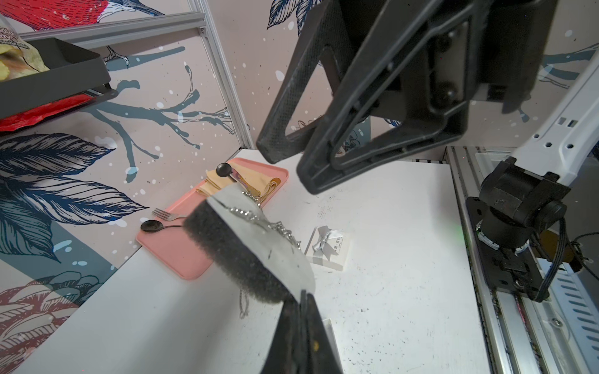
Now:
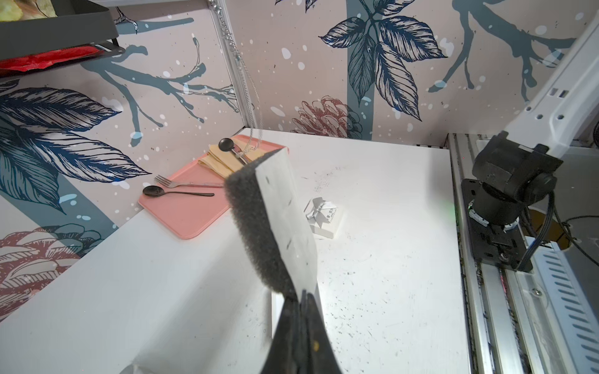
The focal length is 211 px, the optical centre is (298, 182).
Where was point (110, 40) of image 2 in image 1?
[103, 85]
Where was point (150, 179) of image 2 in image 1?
[148, 214]
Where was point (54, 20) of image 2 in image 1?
[44, 74]
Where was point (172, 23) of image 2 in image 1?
[163, 54]
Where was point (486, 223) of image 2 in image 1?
[496, 247]
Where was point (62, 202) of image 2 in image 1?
[56, 250]
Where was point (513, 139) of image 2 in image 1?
[522, 166]
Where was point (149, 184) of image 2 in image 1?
[147, 219]
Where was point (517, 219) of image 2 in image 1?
[527, 241]
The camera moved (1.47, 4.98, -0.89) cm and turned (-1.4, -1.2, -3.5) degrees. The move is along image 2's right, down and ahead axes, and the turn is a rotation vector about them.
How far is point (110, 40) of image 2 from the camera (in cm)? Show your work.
In image 1: (103, 85)
Lens distortion: small, but non-square pixels can throw off triangulation
Estimated depth ≈ 37.3 cm
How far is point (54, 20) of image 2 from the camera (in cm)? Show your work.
In image 1: (44, 74)
Lens distortion: small, but non-square pixels can throw off triangulation
Estimated depth ≈ 29.2 cm
